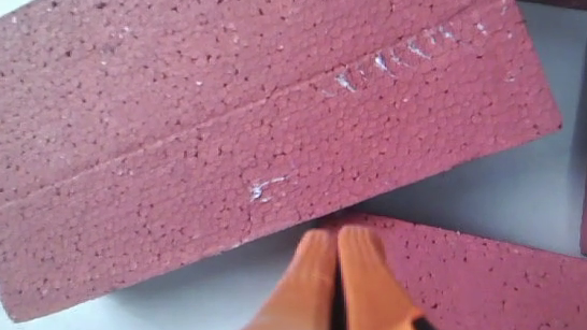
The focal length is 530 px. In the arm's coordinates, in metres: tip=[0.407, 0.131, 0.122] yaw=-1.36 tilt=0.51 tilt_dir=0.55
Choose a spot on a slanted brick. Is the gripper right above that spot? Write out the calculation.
Slanted brick: pixel (257, 75)
Where the gripper would land: (378, 234)
Offset right in the image ~ -0.042 m
Offset up in the image ~ 0.058 m
Image right, in the arm's axes = (cos(yaw), sin(yaw)) = (cos(-1.36), sin(-1.36)) = (0.209, -0.978)
Image up, in the arm's axes = (-sin(yaw), cos(yaw)) = (0.978, 0.209)
Move = offset right * image right + offset up * image up = -0.042 * (0.209, -0.978) + 0.058 * (0.978, 0.209) = (0.048, 0.053) m
Target = tip + move = (0.407, 0.131) + (0.048, 0.053) = (0.455, 0.184) m
Length of the move = sqrt(0.048**2 + 0.053**2) = 0.072 m
Lined up (within 0.02 m)? 0.072 >= 0.02, so no
